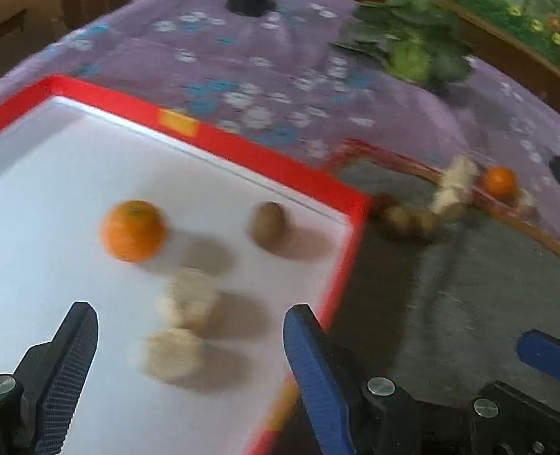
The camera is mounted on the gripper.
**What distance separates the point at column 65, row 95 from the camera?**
260 mm

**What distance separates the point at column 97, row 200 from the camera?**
211 mm

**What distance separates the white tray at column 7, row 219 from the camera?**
184 mm

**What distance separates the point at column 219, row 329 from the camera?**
180 mm

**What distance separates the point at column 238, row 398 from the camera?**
161 mm

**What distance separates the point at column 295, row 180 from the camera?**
242 mm

